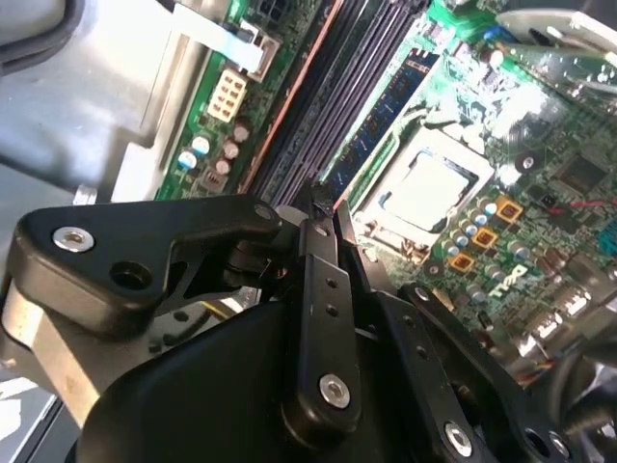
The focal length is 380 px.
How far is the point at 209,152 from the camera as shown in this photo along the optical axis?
179mm

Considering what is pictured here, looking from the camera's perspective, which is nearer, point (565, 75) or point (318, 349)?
point (318, 349)

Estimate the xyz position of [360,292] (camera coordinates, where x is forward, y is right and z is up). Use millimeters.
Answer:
(109, 15, -18)

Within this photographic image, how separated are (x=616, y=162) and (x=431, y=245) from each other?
99 millimetres

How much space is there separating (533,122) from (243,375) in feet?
0.592

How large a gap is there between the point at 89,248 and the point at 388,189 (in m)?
0.148

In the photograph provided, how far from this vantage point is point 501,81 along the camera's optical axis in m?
0.169

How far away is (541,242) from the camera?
0.702ft

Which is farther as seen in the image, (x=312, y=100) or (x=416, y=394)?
(x=312, y=100)

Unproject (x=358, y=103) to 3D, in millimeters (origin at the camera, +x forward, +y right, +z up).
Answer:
(169, 23, 56)

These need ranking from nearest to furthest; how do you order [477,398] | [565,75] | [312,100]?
[477,398] < [565,75] < [312,100]

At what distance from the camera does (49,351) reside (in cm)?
6.5

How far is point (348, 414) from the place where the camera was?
0.200ft

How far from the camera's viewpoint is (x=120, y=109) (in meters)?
0.188

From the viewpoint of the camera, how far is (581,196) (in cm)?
19.8

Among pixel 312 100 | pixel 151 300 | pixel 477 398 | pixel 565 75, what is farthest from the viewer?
pixel 312 100

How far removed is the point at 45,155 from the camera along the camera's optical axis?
199 mm

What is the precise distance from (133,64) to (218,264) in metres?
0.127

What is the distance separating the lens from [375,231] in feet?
0.670

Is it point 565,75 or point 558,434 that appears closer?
point 558,434

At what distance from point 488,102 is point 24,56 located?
0.687 ft

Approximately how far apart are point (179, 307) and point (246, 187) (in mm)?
78

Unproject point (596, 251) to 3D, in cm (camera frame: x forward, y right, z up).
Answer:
(21.5, 16.5, -1.2)
